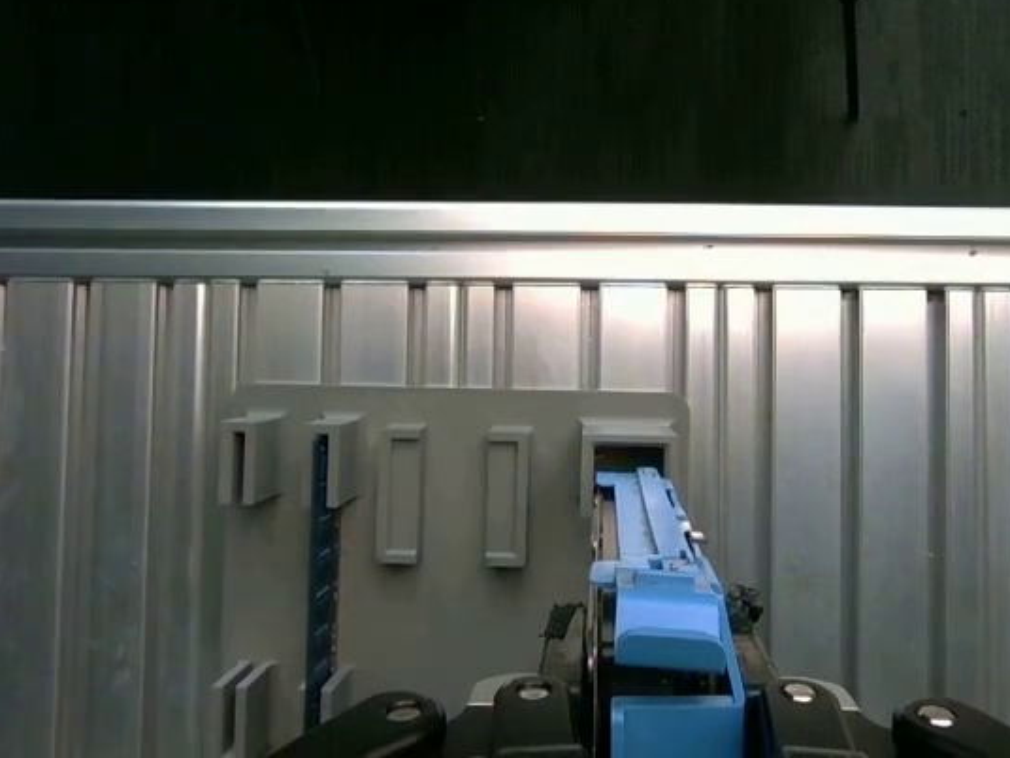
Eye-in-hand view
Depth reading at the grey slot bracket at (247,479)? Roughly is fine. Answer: 31 centimetres from the camera.
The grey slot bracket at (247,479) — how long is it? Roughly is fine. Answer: 4 centimetres, roughly.
